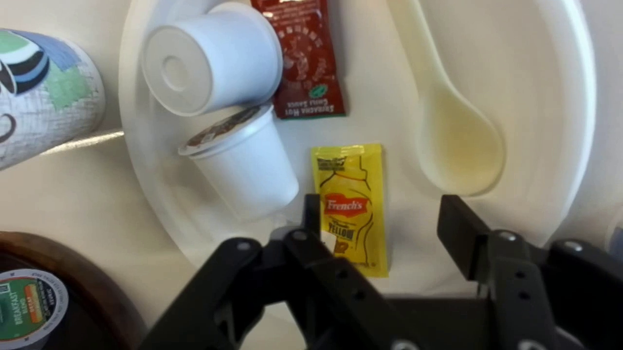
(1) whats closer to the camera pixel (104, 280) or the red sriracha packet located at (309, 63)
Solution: the red sriracha packet located at (309, 63)
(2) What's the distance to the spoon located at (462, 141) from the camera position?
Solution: 0.171m
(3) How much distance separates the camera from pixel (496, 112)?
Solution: 0.164m
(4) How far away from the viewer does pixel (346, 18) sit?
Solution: 0.167m
